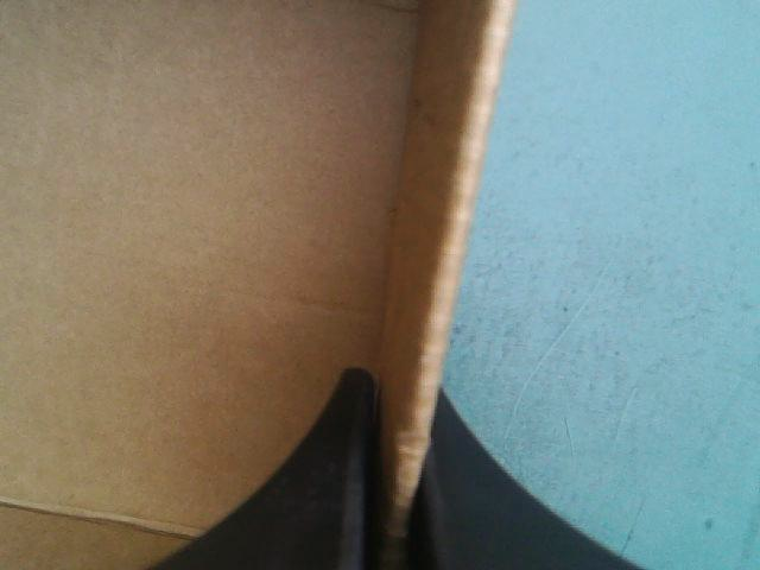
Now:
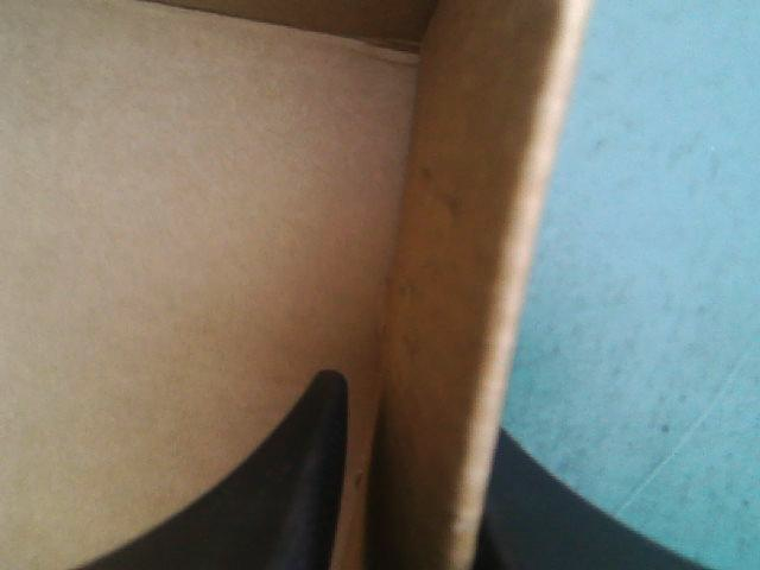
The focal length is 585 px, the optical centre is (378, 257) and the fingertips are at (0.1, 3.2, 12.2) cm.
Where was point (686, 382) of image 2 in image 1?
[575, 282]
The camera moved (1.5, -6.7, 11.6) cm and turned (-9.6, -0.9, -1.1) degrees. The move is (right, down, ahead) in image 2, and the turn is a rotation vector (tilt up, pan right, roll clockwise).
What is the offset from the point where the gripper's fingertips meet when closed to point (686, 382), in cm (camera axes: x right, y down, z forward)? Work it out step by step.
In image 1: (575, 282)
Lens distortion: small
Without the rotation = (575, 282) rotated by (9.6, 0.9, 1.1) degrees = (587, 187)
Parallax in y = 187 - 382 = -195 px
Pixels from centre = 187 - 257 = -70 px
Depth = (focal length × move down - pixels from centre × move ahead) / parallax = (585 × (-6.7) - (-70) × 11.6) / (-195) = (-3919.5 - (-812)) / (-195) = -3107.5 / (-195) = 15.9 cm
Right of the camera = (x - centre x) × depth / focal length = (686 - 378) × 15.9 / 585 = 8.4 cm
Down from the camera = (y - centre y) × depth / focal length = (382 - 257) × 15.9 / 585 = 3.4 cm
Offset = (right, down, depth) - fingertips = (8.4, 3.4, 15.9) - (0.1, 3.2, 12.2) = (8.3, 0.2, 3.7) cm
Would the fingertips close on that exact spot? no
